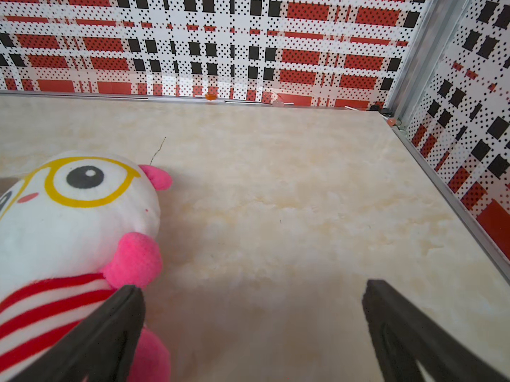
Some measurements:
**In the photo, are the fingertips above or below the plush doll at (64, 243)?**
below

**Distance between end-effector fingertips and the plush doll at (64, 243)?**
about 0.117 meters

